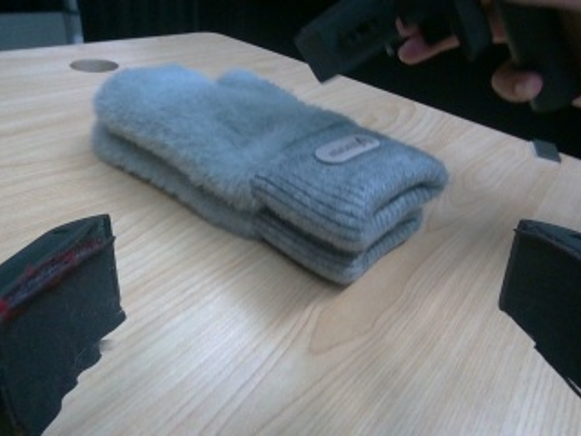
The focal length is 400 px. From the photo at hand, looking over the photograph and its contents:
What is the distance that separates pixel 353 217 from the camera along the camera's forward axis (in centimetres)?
18.2

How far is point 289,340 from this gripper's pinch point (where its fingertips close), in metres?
0.073

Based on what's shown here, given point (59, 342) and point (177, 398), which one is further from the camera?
point (177, 398)

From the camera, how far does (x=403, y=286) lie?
210 mm

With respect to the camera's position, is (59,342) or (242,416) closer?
(59,342)

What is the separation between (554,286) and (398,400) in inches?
3.81

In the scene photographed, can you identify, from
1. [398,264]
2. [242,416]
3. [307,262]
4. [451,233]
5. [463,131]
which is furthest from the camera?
[463,131]

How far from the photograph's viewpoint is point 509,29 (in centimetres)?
20.8

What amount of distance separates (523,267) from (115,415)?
0.133 m

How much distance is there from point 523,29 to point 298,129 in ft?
0.406

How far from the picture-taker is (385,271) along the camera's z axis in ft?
0.714

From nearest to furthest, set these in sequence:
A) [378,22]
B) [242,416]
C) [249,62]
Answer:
[242,416] < [378,22] < [249,62]

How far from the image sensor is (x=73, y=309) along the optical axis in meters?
0.071

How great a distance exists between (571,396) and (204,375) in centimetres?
15.2

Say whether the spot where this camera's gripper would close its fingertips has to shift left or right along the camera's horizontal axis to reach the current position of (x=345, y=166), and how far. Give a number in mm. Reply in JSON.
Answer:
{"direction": "right", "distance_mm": 23}

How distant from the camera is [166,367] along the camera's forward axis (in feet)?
0.494

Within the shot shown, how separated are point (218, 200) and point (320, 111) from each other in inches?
3.24

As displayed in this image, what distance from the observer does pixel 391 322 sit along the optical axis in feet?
0.617

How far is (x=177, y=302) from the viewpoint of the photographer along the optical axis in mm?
178

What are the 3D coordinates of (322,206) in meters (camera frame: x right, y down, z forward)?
(0.015, -0.006, 0.185)

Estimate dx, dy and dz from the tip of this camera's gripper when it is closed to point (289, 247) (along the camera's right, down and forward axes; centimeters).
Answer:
(-0.5, 0.8, 9.3)

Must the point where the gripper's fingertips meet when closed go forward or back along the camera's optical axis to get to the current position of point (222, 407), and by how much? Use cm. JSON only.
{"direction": "forward", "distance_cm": 2.8}

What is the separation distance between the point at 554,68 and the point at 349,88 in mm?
294

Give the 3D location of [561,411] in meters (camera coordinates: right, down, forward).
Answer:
(0.109, 0.078, 0.163)

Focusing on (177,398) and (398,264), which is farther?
(398,264)

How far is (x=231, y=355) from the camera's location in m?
0.160

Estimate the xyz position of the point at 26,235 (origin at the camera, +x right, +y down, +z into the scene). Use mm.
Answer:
(-137, 9, 197)
